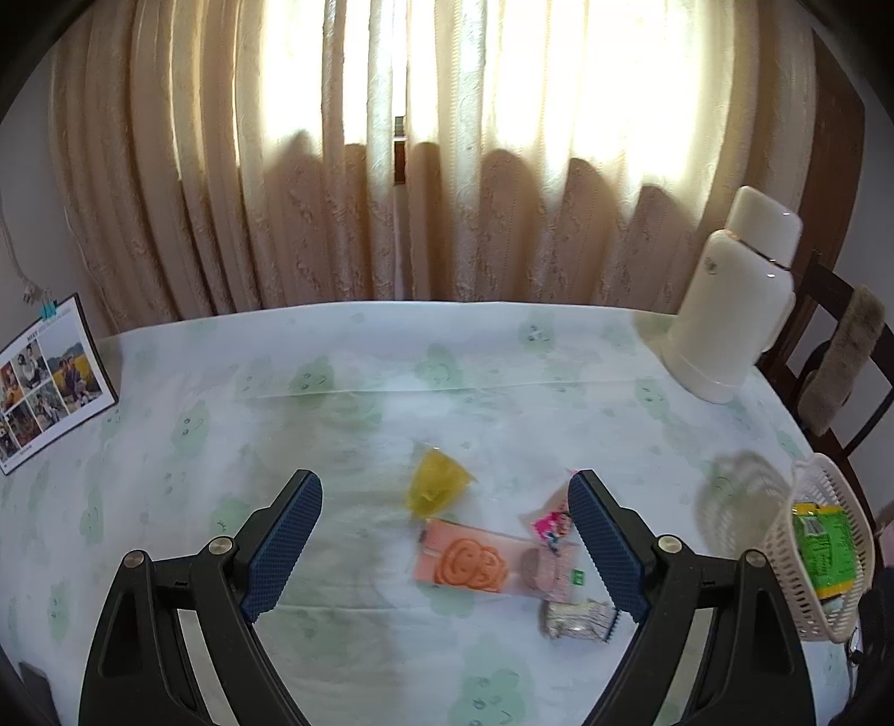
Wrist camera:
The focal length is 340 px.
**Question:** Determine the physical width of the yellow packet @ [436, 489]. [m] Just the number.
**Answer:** 0.033

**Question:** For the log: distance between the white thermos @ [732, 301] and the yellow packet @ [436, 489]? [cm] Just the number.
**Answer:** 34.0

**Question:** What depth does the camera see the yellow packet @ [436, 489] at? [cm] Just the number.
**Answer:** 22.1

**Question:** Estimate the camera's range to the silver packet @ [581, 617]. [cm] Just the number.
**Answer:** 16.4

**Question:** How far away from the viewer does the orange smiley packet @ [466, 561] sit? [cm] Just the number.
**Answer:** 19.8

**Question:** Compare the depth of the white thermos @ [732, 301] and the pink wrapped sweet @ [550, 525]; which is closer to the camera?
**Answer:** pink wrapped sweet

